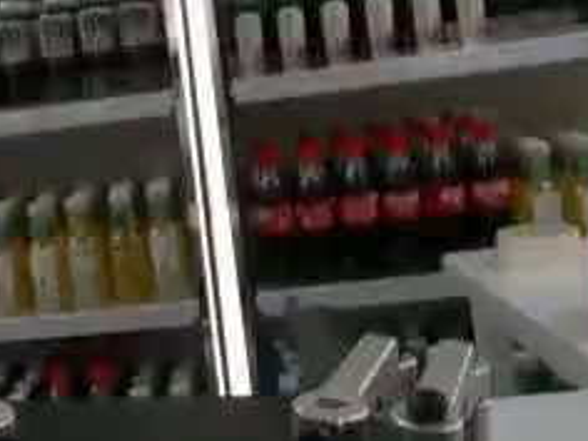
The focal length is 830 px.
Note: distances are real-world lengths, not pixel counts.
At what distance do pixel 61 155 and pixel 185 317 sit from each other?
520 millimetres

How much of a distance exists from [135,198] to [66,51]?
11.37 inches

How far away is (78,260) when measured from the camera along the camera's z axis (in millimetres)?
1393

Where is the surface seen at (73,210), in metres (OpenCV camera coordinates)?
(-0.383, -0.015, 1.401)

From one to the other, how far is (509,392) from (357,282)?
27.6 cm

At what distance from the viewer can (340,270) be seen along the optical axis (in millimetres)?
1434

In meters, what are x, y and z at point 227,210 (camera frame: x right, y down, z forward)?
(-0.105, -0.016, 1.289)

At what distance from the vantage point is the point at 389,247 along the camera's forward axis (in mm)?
1457

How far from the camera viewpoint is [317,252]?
1.45 metres

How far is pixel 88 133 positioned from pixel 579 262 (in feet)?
3.25

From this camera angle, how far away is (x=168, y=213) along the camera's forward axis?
1414mm

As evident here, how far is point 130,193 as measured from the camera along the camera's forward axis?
1.42 metres

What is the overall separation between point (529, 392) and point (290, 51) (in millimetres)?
662

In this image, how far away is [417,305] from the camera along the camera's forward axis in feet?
5.31

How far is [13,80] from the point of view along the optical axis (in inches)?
55.31

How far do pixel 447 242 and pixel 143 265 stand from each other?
1.656ft

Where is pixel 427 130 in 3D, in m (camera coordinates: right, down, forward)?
(0.220, -0.157, 1.500)

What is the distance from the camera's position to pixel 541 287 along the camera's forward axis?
104.8 cm
